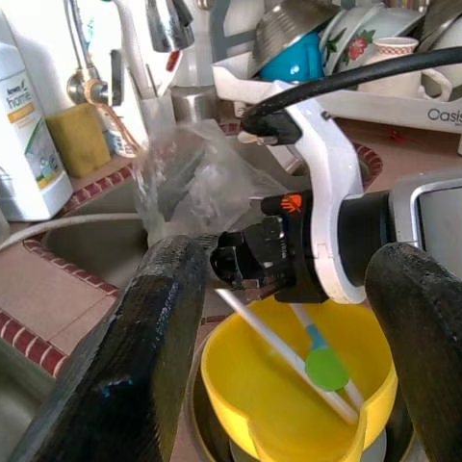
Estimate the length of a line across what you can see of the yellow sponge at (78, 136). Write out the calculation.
Actual span ≈ 9.2 cm
Edge pixels: (67, 108), (93, 170)
Span in the image = sqrt((93 - 67)^2 + (170 - 108)^2) = 67 px
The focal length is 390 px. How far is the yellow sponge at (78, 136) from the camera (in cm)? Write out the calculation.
Distance = focal length * actual span / span in the image = 390 * 9.2 / 67 = 53.6 cm
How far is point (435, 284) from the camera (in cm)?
7.6
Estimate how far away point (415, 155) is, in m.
0.55
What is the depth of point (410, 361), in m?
0.08
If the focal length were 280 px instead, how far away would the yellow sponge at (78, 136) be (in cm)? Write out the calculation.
Distance = focal length * actual span / span in the image = 280 * 9.2 / 67 = 38.4 cm
